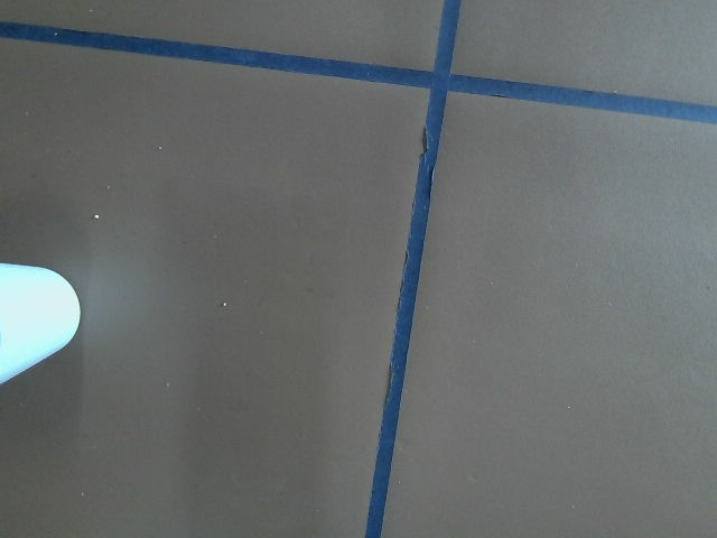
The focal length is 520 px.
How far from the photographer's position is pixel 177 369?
1.116 ft

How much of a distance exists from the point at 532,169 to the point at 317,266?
0.146 metres

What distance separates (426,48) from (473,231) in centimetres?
11.6

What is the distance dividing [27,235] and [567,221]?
0.347 metres

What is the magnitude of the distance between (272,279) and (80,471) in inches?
7.35

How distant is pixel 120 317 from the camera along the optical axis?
1.115 feet

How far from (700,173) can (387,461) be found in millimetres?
264

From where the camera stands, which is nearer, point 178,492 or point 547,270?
point 547,270

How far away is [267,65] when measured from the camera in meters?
0.323

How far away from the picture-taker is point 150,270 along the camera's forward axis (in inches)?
13.25

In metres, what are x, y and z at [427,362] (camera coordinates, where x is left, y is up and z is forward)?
(-0.043, -0.061, 0.331)

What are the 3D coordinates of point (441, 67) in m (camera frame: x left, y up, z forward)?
(-0.050, 0.122, 0.317)

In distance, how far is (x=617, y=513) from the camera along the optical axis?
13.02 inches

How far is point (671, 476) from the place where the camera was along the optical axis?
0.327m

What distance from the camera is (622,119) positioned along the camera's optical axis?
0.314m

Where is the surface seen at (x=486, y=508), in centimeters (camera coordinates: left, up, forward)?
(-8.2, -15.6, 33.5)

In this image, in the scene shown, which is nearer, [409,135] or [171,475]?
[409,135]

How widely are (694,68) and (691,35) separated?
0.020 meters

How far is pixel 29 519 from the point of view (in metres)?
0.353

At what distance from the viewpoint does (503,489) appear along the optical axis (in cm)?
33.4
